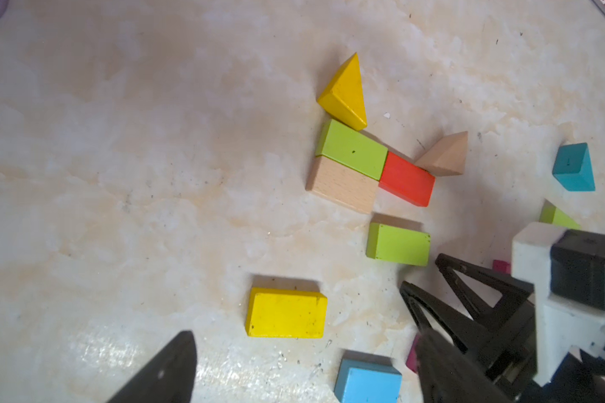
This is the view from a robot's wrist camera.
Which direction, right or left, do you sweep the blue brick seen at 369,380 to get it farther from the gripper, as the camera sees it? Right
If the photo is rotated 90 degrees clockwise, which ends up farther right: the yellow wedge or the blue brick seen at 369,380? The yellow wedge
